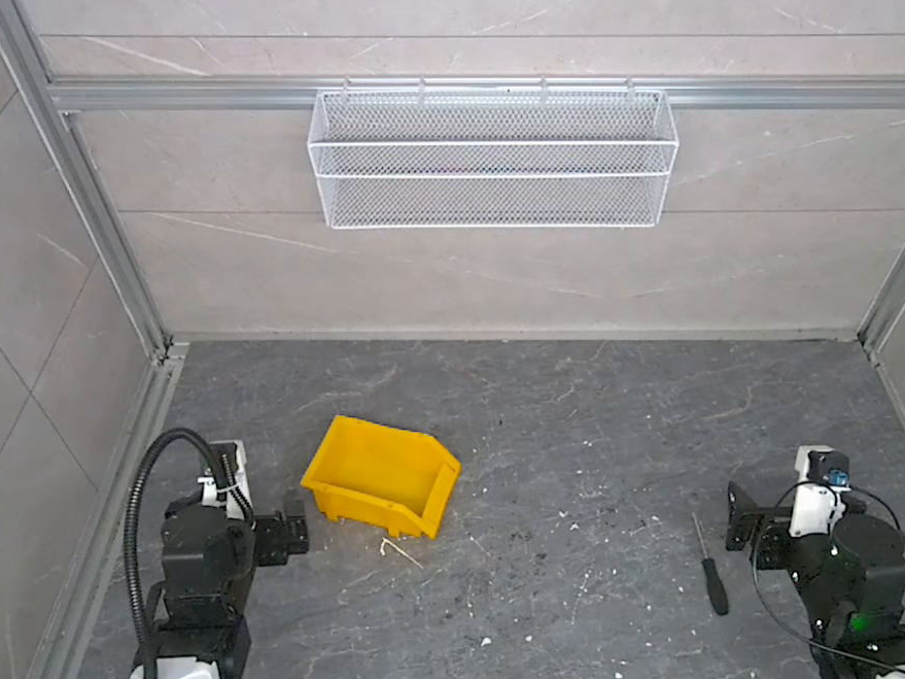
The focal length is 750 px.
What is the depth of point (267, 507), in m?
1.03
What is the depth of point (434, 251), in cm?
115.8
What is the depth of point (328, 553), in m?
0.98
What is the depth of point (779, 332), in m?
1.27
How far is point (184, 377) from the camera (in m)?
1.19
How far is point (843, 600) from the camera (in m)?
0.68
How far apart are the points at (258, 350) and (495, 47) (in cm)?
60.4
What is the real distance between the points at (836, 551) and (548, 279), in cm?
65.7
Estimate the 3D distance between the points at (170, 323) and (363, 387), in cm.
35.7
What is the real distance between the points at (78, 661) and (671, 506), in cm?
77.6
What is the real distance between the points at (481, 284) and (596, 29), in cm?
41.7
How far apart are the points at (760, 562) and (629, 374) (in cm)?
45.5
